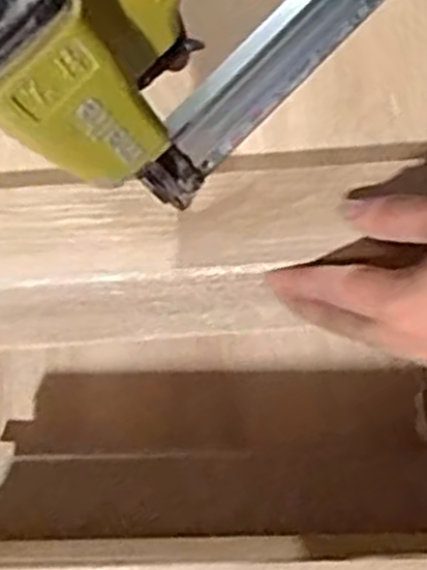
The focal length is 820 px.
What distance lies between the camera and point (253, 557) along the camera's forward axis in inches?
17.87

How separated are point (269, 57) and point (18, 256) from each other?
177 mm

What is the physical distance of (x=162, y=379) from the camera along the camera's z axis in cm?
61.1

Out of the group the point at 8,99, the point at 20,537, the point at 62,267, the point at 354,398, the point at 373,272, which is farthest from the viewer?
the point at 354,398

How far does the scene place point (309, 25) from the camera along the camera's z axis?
1.378 feet

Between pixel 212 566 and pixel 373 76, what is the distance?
297 millimetres

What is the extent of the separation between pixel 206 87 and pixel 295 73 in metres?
0.049

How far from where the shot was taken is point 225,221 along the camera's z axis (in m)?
0.457

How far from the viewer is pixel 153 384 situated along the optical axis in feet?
2.005

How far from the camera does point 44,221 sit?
1.553ft

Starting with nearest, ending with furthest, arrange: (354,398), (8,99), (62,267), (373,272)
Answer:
1. (8,99)
2. (373,272)
3. (62,267)
4. (354,398)

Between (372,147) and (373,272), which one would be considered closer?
(373,272)

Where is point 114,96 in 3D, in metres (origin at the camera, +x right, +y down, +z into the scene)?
(-0.040, -0.078, 0.345)

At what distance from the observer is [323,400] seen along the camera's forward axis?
58.2cm

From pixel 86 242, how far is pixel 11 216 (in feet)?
0.151

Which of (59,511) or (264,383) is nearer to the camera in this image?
(59,511)

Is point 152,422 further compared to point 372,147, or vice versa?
point 152,422

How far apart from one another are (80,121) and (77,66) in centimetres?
2.5

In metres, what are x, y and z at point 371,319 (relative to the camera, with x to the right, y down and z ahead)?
(0.080, 0.017, 0.406)

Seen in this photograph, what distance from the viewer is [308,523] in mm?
498

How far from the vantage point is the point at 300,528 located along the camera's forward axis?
1.625 ft

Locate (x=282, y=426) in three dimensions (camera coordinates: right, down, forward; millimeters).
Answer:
(49, 98, 569)

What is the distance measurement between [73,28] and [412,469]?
348 millimetres
